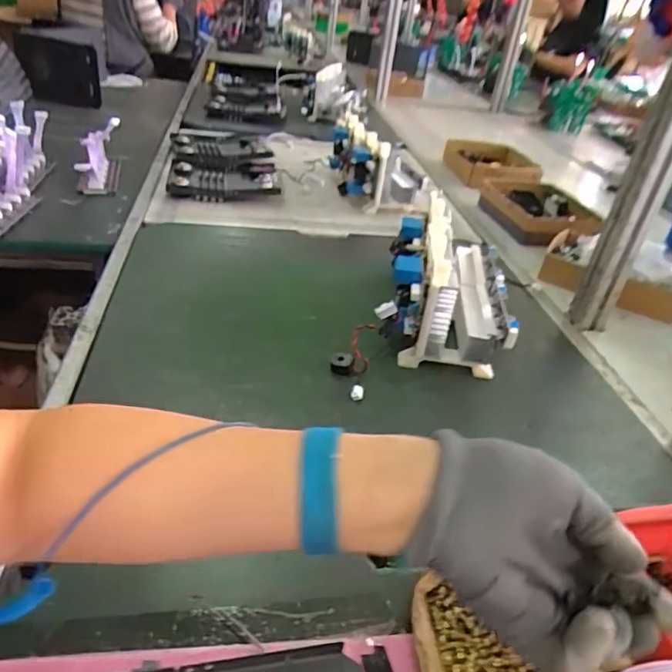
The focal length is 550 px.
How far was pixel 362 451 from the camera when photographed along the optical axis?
272mm

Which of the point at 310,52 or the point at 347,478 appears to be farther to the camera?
the point at 310,52

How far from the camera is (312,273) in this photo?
83.8 centimetres

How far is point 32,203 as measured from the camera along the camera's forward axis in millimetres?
897

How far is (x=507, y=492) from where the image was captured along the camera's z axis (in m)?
0.258

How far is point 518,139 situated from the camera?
1816 millimetres

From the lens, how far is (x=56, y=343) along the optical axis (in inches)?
26.55

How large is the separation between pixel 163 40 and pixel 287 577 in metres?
2.231

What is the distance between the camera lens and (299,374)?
0.627 metres

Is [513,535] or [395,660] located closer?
[513,535]

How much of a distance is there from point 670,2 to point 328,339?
52.5cm

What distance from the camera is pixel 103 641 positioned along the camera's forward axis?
0.353 meters

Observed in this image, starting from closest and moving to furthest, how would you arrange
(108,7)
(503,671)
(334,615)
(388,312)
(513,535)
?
(513,535) → (503,671) → (334,615) → (388,312) → (108,7)

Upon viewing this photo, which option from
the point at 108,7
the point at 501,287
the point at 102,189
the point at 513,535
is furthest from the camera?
the point at 108,7

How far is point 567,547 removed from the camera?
280mm

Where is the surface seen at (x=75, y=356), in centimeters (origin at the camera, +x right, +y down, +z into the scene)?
(-29.9, 2.3, 63.7)

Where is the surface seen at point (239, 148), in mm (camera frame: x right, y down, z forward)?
(-215, -417, 1230)

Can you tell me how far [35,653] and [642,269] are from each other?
0.837m

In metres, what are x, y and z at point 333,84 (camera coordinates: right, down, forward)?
(-0.008, -0.703, 1.548)

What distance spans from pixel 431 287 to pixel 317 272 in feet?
0.982

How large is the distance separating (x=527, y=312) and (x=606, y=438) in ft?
0.870

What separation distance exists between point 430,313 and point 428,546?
1.205ft

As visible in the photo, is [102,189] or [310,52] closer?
[102,189]
